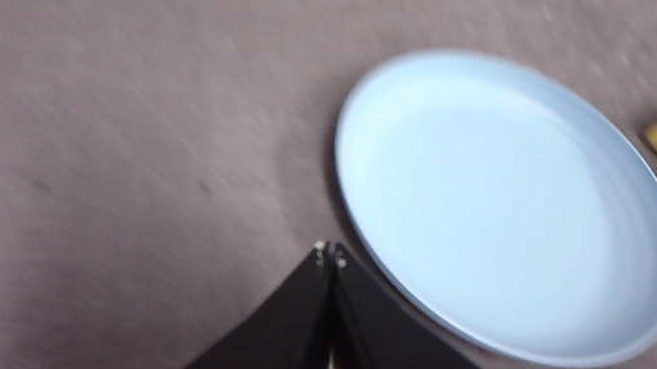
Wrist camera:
(1) depth of the plate
Roughly is fine.
Solution: 34 centimetres
(2) Verify: width of the plate > 10 centimetres? True or false?
Solution: true
